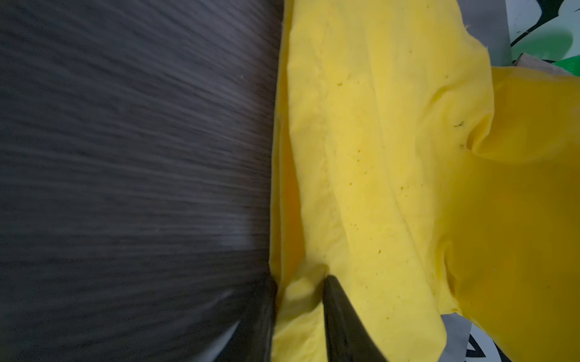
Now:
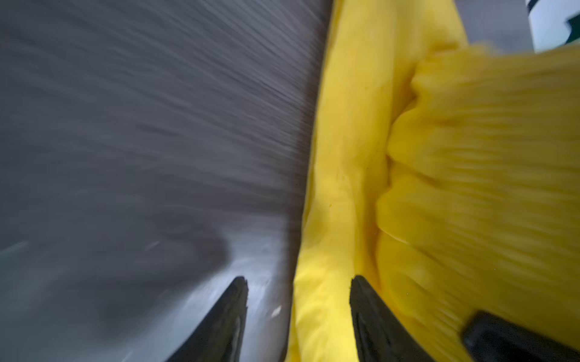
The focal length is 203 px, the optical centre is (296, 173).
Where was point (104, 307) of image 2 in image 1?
out of view
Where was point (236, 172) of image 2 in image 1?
[119, 225]
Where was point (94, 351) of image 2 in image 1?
out of view
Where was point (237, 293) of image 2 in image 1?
on the gripper
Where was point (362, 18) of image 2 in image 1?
out of view
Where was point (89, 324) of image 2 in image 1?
out of view
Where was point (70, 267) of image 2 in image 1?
out of view
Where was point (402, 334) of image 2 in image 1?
on the gripper
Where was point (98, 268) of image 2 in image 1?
out of view
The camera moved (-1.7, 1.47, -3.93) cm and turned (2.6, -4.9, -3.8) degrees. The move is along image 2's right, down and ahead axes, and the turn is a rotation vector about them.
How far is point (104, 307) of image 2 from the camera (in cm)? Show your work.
In image 1: out of view, so can't triangulate
Depth by eye ≈ 8.1 cm
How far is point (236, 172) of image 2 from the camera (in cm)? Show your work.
In image 1: (119, 225)
Lens distortion: small
With the camera's turn undone = (119, 225) rotated by (-2.6, 4.9, 3.8) degrees = (143, 220)
Parallax in x = 143 − 236 = -93 px
Pixels from centre = 143 − 296 = -153 px
Depth = (focal length × move right − pixels from centre × move ahead) ÷ parallax = (203 × (-1.7) − (-153) × (-3.93)) ÷ (-93) = (-345.1 − 601.29) ÷ (-93) = -946.39 ÷ (-93) = 10.2 cm
